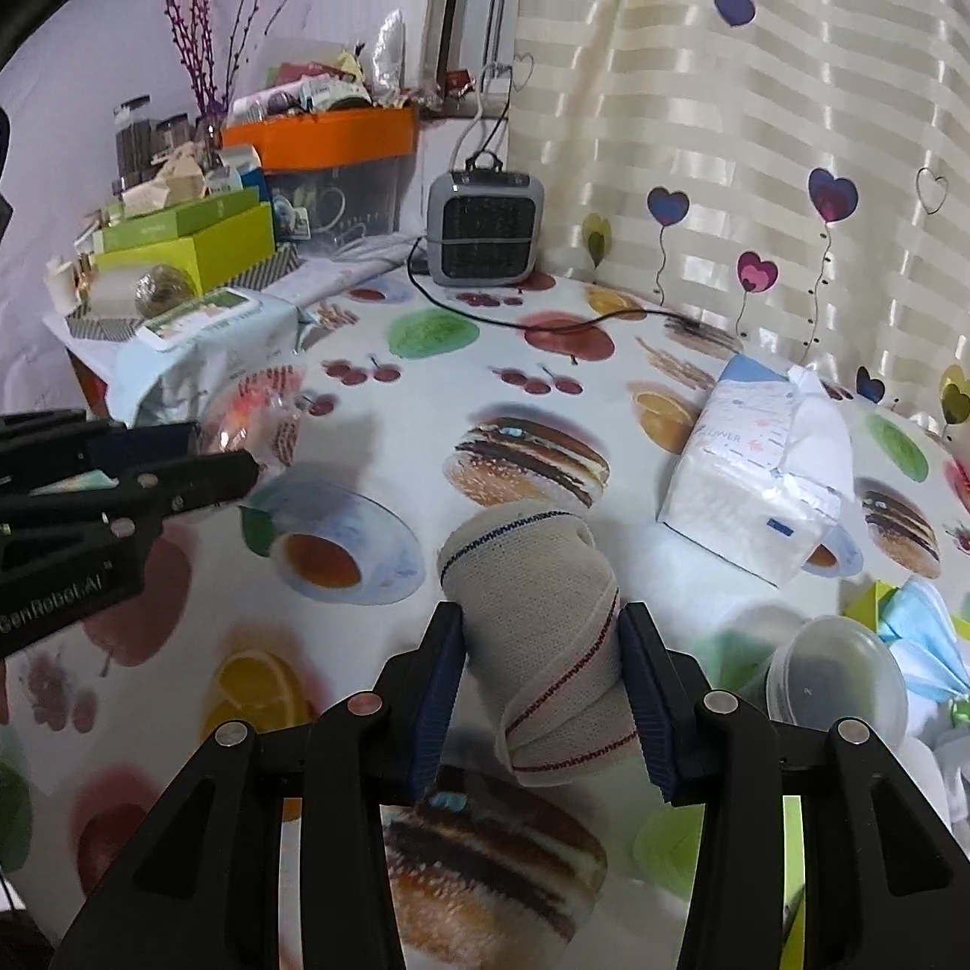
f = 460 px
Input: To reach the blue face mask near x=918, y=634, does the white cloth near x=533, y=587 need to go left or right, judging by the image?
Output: right
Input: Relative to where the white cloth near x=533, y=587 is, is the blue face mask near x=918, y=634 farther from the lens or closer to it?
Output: farther
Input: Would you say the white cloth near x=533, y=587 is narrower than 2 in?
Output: yes
